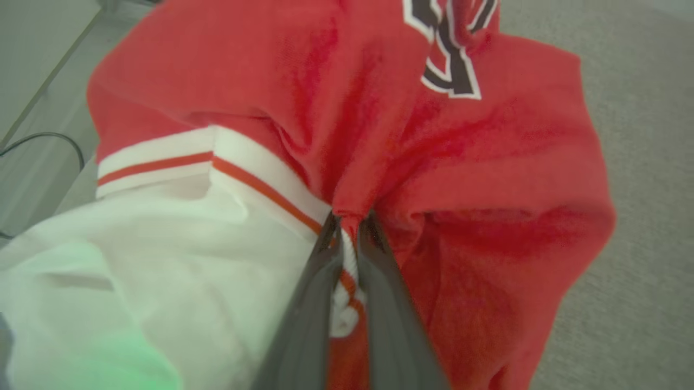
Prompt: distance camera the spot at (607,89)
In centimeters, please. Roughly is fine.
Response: about 14 cm

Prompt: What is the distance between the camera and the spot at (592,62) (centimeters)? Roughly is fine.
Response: about 15 cm

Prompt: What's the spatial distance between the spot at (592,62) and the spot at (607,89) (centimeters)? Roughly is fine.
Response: about 2 cm

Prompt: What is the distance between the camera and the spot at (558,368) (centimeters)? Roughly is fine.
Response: about 10 cm

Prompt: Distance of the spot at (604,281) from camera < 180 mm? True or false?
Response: true

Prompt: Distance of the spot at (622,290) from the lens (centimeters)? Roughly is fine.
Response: about 10 cm

